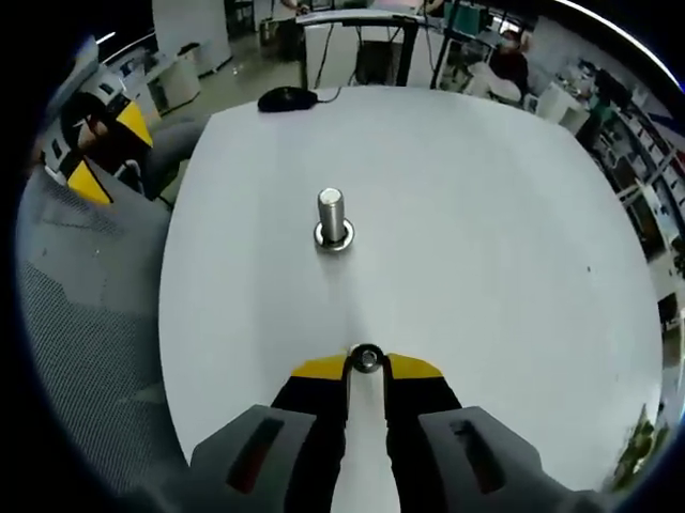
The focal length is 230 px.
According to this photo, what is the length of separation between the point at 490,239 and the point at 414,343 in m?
0.146

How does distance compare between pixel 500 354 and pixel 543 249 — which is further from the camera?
pixel 543 249

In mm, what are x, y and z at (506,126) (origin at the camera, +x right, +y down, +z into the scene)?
(334, -292, 371)

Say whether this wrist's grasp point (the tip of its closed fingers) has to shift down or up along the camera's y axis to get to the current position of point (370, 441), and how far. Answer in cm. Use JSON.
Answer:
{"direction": "down", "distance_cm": 9.6}

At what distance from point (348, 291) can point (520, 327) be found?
0.600 feet

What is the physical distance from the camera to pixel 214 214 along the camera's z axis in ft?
0.729

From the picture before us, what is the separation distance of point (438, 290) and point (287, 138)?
0.923 ft

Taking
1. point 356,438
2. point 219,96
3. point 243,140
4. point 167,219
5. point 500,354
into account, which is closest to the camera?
point 356,438

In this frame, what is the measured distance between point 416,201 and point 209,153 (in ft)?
1.046

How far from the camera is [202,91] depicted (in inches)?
83.33

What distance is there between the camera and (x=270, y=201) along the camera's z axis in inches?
9.14

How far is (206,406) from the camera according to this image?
134 mm

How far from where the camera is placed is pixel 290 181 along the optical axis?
246 millimetres

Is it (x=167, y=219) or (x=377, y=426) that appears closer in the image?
(x=377, y=426)

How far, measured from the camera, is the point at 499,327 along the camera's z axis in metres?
0.183

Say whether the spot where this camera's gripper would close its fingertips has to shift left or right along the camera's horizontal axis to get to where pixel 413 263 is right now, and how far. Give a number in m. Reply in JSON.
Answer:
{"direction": "right", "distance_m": 0.040}

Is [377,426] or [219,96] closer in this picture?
[377,426]

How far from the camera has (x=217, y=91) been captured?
203.4cm

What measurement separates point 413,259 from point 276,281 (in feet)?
0.420

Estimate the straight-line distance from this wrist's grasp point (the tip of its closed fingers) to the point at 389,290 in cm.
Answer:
7.4

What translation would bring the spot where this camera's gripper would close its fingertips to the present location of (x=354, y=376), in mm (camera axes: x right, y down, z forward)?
(-15, 41, 34)

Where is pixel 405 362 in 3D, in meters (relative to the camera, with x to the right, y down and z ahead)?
(0.021, 0.049, 0.094)

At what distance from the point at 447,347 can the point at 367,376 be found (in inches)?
2.88

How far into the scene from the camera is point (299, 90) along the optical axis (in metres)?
0.311

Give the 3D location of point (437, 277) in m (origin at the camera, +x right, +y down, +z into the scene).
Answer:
(0.073, 0.021, 0.203)

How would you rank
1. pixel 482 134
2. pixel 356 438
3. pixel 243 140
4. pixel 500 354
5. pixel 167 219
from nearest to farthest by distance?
pixel 356 438
pixel 500 354
pixel 167 219
pixel 243 140
pixel 482 134

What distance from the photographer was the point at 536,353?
6.68 inches
